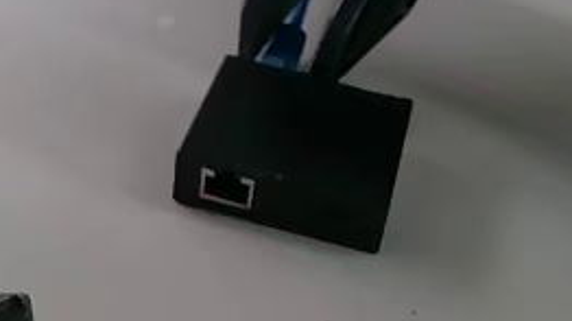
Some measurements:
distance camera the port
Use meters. It's roughly 0.231 m from the lens.
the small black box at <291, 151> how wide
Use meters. Probably around 0.057 m.
